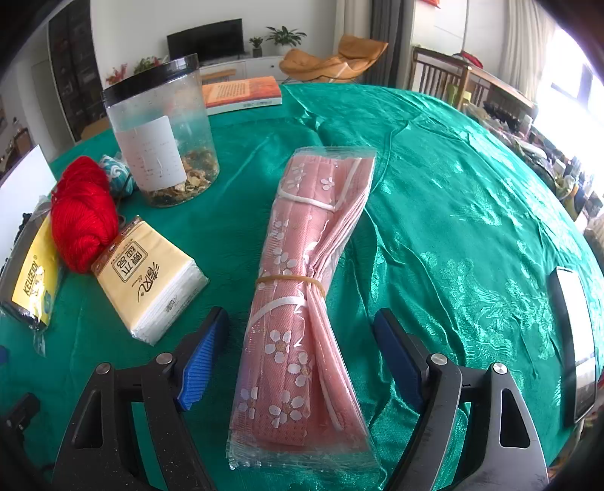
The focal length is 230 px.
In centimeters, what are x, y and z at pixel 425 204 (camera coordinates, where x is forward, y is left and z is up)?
(17.6, -10.8, 4.0)

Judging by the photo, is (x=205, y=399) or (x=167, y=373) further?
(x=205, y=399)

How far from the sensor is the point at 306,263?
106 mm

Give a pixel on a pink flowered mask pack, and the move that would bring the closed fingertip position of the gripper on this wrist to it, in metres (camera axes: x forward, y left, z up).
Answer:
[306, 272], offset (-0.026, -0.002, 0.027)

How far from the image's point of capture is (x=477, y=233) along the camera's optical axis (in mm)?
157

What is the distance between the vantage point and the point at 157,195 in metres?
0.166

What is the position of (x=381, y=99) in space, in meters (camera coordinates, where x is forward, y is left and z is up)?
(0.378, -0.166, 0.307)

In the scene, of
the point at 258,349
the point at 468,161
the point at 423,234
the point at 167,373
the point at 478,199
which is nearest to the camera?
the point at 167,373

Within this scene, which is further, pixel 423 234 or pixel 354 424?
pixel 423 234

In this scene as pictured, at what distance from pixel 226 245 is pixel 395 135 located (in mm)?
253

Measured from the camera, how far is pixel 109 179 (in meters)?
0.162

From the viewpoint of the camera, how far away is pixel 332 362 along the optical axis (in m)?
0.079

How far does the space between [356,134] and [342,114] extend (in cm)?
7.8

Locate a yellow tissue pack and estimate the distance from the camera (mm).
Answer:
[147, 280], 104 mm

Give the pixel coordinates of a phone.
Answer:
(574, 340)

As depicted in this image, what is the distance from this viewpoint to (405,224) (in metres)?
0.159

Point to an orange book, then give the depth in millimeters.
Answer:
[242,93], 322 millimeters

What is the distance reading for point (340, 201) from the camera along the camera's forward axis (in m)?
0.125

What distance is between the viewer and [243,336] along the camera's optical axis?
11.3cm

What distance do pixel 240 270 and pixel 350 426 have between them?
10.4 cm

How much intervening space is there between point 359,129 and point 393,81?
7.620 feet

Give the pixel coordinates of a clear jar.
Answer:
[162, 132]
